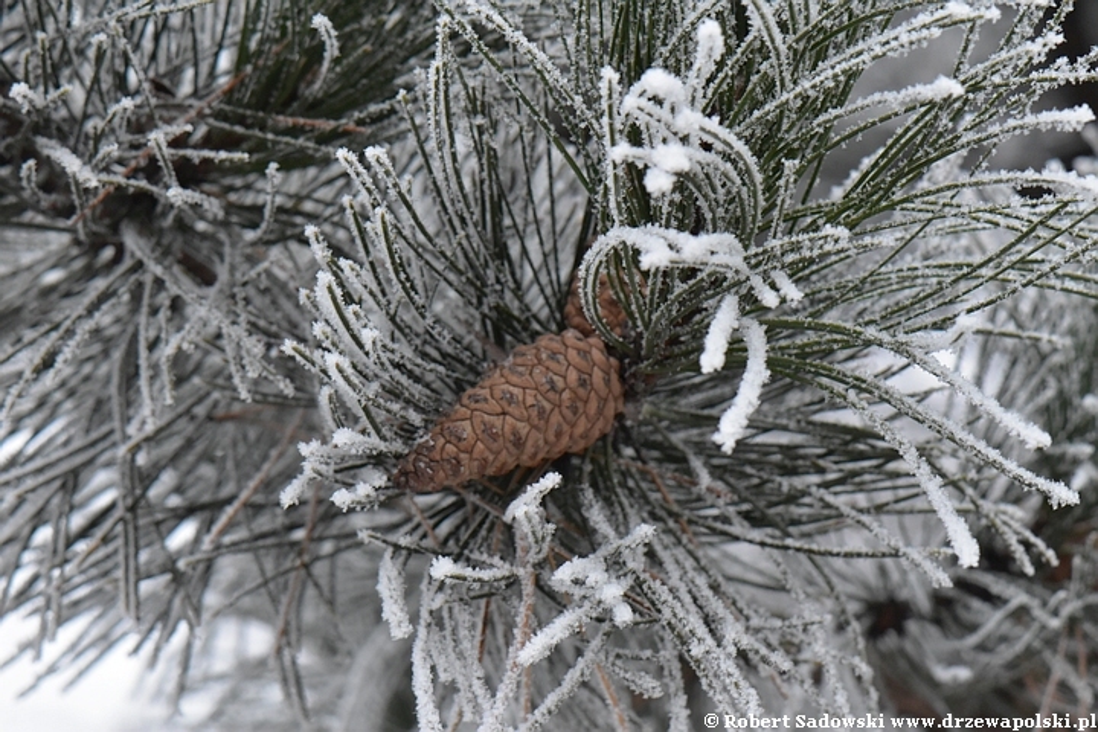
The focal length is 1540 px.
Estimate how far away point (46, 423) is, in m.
0.474
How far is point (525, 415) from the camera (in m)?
0.391
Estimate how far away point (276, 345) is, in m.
0.441
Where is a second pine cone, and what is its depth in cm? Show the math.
Location: (522, 414)
Endpoints: (394, 484), (616, 362)
Apparent size = sqrt((616 - 394)^2 + (484 - 362)^2) = 253 px
True size ≈ 6.5 cm
Depth = focal length * true size / apparent size = 1540 * 6.5 / 253 = 39.6 cm
